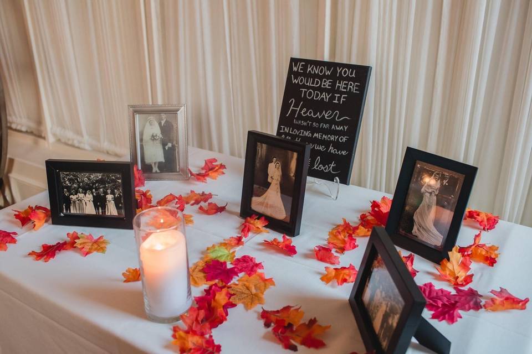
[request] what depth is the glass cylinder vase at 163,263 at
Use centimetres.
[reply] Roughly 121 centimeters from the viewpoint.
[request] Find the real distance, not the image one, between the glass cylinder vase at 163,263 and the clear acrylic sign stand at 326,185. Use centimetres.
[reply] Straight line: 56 centimeters.
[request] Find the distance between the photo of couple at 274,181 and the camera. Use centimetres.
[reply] Depth: 148 centimeters.
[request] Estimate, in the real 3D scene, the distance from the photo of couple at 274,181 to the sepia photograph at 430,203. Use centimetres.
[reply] Around 31 centimeters.
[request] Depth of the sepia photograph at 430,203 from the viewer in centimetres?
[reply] It's about 138 centimeters away.
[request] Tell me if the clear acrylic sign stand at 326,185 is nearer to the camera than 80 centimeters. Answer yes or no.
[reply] No
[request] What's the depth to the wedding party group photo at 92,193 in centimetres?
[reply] The camera is 148 centimeters from the wedding party group photo at 92,193.
